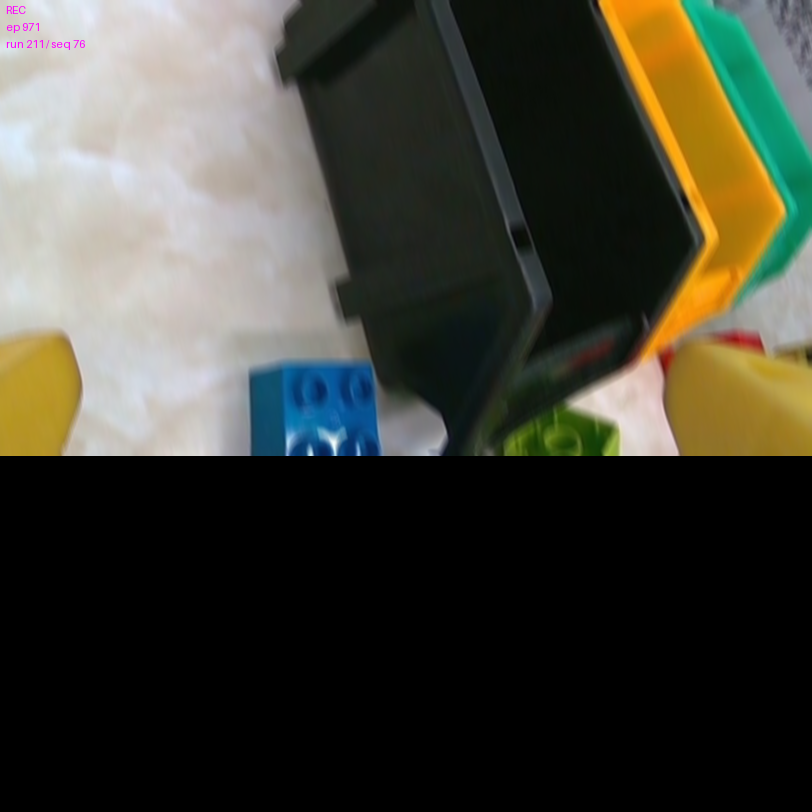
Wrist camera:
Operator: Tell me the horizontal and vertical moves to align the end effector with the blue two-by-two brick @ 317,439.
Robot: Shift it 0.014 m left and 0.066 m down.
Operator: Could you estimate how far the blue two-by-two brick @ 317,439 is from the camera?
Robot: The camera is 0.157 m from the blue two-by-two brick @ 317,439.
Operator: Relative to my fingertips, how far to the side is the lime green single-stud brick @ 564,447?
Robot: Should be 0.071 m right.
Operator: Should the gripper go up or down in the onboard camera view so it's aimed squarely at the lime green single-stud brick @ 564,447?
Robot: Shift down.
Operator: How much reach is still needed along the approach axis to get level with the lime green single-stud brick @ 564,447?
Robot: 0.077 m or so.
